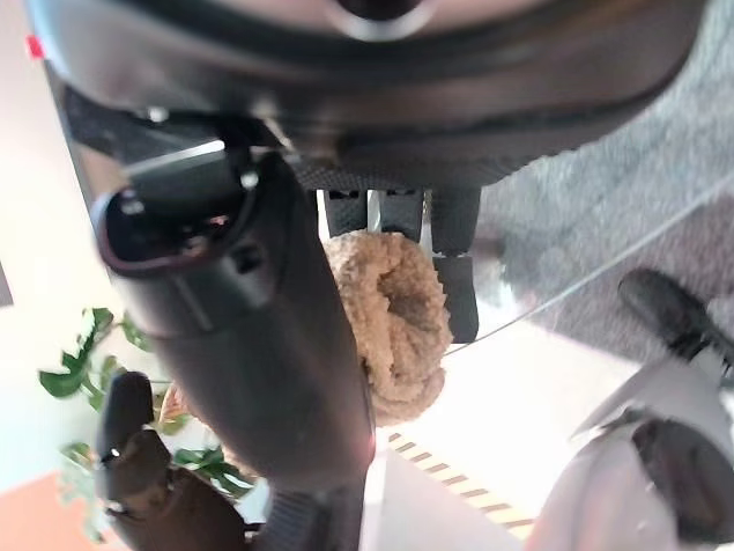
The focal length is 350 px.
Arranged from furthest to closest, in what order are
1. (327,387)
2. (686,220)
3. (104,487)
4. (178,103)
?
(686,220) > (104,487) > (327,387) > (178,103)

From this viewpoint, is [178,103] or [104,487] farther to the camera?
[104,487]

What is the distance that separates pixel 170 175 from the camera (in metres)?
0.055

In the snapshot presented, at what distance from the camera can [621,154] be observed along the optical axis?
531 mm

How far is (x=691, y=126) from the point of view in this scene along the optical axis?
0.469 m

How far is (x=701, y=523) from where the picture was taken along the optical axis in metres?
0.207

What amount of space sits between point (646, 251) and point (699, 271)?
0.227ft

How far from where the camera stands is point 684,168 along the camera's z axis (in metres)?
0.485

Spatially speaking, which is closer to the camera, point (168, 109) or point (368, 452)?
point (168, 109)

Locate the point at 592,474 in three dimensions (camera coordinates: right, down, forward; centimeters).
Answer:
(14.3, 12.6, 21.8)

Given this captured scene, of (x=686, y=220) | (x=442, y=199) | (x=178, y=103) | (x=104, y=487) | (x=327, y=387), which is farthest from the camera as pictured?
(x=686, y=220)

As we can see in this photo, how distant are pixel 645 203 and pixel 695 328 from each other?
191mm

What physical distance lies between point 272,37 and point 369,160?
0.93 inches

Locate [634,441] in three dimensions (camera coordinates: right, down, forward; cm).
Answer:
(17.9, 11.1, 23.0)

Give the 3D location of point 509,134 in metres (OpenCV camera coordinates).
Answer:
(0.021, -0.021, 0.052)

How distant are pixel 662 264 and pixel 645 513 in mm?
457

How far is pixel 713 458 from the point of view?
0.235 m

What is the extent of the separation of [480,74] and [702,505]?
1.025ft

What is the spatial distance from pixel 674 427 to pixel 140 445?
34.7 cm

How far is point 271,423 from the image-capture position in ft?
0.244

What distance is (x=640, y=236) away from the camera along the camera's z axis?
0.537m

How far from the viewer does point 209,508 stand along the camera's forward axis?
0.628 feet

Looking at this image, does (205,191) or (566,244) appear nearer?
(205,191)
